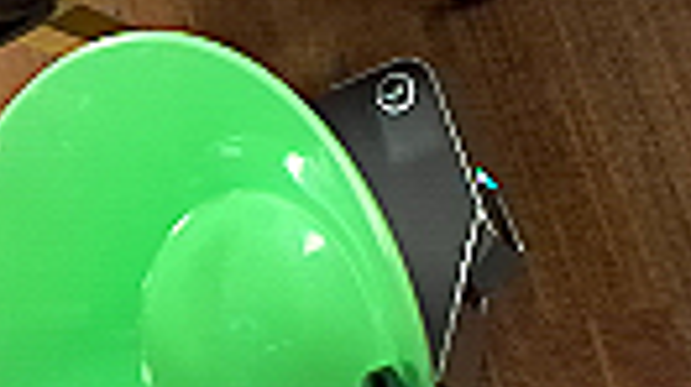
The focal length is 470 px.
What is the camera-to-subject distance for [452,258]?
0.594 m

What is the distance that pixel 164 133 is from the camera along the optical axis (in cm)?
17.4

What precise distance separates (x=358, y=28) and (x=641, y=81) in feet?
1.708

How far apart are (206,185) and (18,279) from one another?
0.080 meters

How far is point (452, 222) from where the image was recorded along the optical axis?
60.0 centimetres

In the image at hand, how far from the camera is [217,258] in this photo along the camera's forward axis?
184mm

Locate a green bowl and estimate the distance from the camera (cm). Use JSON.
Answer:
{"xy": [180, 253], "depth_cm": 19.1}

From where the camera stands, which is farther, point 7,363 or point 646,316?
point 646,316

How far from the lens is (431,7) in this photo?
0.918 m

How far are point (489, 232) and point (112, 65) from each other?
0.507m

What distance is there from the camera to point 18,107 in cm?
16.1

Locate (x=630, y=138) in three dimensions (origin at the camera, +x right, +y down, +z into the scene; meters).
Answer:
(0.466, -0.091, 0.788)

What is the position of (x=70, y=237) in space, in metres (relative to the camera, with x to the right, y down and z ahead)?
(-0.107, 0.017, 0.180)

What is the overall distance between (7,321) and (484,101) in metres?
0.828

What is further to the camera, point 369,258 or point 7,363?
point 7,363

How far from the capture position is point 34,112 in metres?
0.162

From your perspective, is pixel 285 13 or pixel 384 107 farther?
pixel 285 13

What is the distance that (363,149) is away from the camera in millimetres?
671
